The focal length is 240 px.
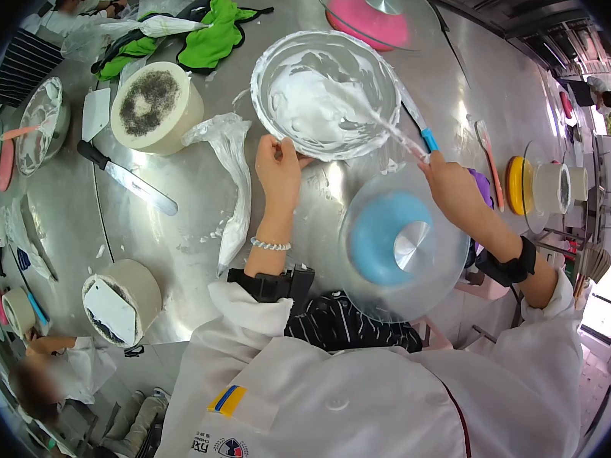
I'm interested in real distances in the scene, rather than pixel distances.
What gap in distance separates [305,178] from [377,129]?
15.7 centimetres

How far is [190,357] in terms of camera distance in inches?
9.27

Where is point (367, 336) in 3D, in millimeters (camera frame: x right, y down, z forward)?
(102, 177, 347)

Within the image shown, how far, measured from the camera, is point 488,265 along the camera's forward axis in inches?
9.89

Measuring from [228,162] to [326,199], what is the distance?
185 mm

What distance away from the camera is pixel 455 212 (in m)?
0.23

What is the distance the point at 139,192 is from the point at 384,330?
51.7cm

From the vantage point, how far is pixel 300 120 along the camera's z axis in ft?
1.25

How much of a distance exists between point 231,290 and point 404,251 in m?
0.29

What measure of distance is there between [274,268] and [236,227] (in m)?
0.12

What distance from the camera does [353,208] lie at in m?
0.42

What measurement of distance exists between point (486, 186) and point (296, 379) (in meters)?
0.55

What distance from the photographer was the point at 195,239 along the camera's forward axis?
39.8 cm

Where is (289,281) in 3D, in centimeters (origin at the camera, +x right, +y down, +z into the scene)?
(-2.2, 7.1, 30.8)

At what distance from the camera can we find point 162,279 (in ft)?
1.30

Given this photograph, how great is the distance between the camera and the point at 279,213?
0.28 meters

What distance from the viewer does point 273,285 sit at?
0.943 ft

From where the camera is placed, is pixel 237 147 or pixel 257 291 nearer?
pixel 257 291

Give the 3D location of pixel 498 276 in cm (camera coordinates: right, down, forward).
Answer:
(27.2, 6.5, 24.2)
